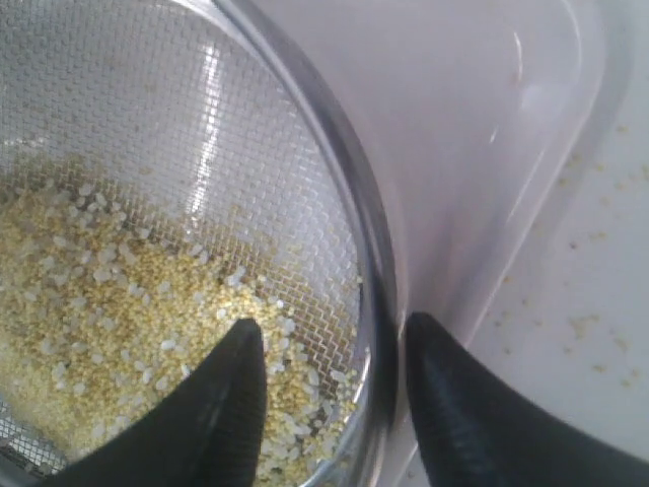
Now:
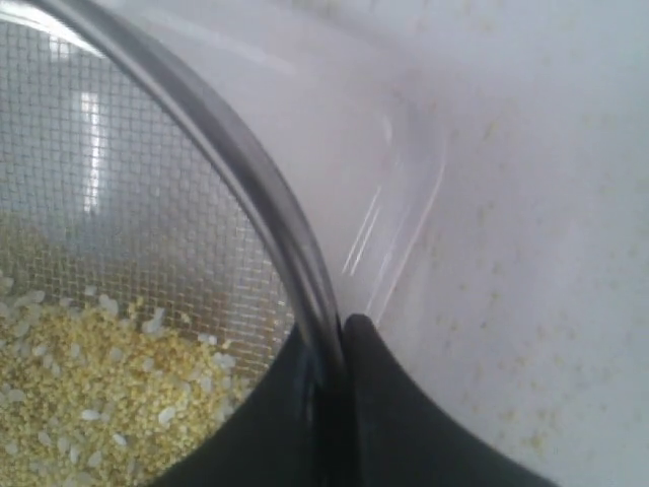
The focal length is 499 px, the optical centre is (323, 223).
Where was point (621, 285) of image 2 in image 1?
out of view
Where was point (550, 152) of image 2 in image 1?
out of view
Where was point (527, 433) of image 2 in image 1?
out of view
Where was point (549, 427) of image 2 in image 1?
out of view
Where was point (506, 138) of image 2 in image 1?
out of view
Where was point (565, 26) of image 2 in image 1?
out of view
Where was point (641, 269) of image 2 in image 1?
out of view
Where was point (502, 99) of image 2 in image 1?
out of view
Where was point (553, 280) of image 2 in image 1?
out of view
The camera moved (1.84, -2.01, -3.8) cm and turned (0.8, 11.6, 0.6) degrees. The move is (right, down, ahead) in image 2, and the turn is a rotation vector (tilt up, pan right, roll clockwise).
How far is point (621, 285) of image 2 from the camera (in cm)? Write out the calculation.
In image 1: out of view, so can't triangulate
Depth by eye ≈ 16.8 cm
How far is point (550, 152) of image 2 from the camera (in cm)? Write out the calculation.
In image 1: out of view, so can't triangulate
Depth by eye ≈ 16.3 cm
